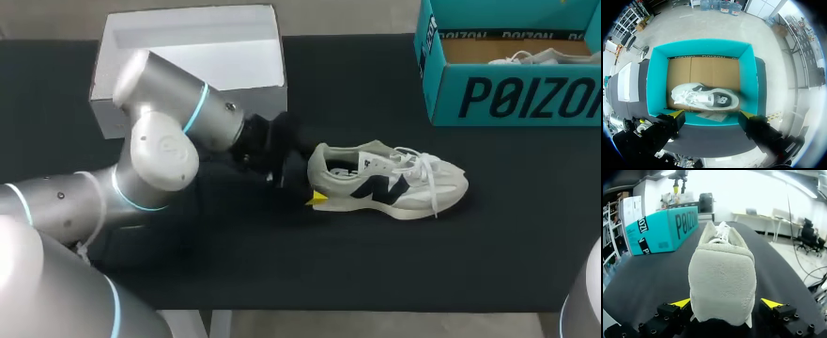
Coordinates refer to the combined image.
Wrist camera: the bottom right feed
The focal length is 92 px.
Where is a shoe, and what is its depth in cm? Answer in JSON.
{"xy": [722, 273], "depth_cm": 5.7}
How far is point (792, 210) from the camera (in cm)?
253.7
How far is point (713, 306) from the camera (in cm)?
6.1
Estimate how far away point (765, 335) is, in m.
0.099
